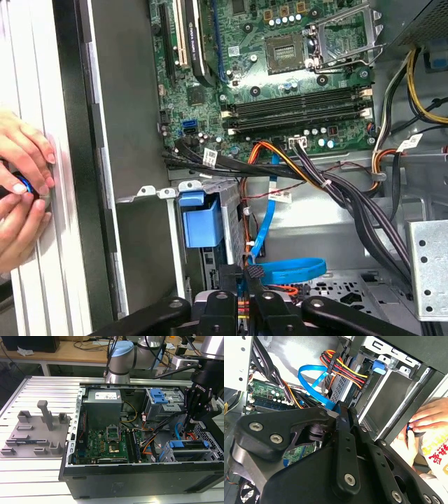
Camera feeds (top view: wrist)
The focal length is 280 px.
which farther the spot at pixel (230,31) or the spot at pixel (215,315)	The spot at pixel (230,31)
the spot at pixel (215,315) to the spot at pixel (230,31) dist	31.5 cm
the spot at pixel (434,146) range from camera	29.0 cm
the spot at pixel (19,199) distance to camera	36.4 cm
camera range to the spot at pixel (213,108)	33.4 cm
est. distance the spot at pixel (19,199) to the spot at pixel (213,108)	28.4 cm
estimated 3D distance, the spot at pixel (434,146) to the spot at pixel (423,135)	1.6 cm
